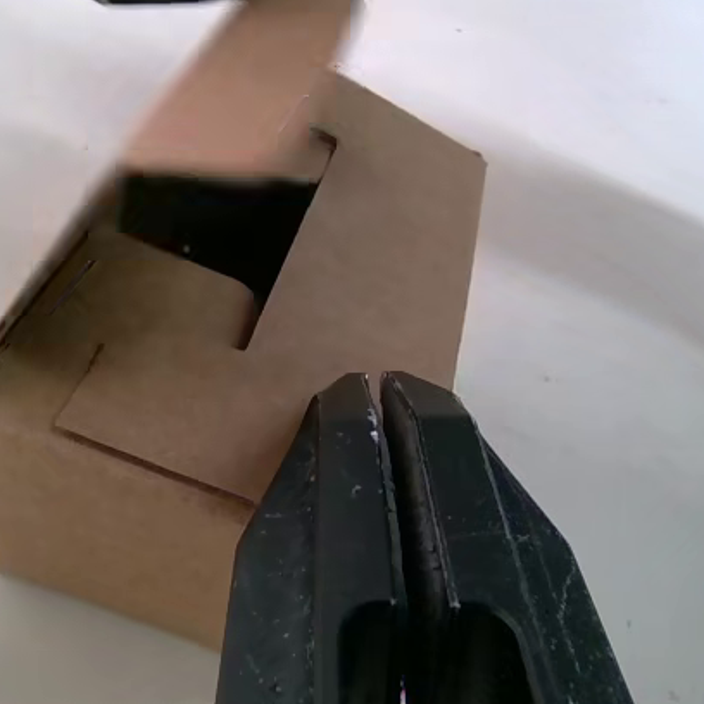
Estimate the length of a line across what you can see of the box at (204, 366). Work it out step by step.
True size ≈ 12.2 cm
Edge pixels: (31, 580), (408, 115)
Size in pixels = sqrt((408 - 31)^2 + (580 - 115)^2) = 599 px
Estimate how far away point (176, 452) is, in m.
0.088
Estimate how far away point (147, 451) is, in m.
0.087
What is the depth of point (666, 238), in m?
0.290
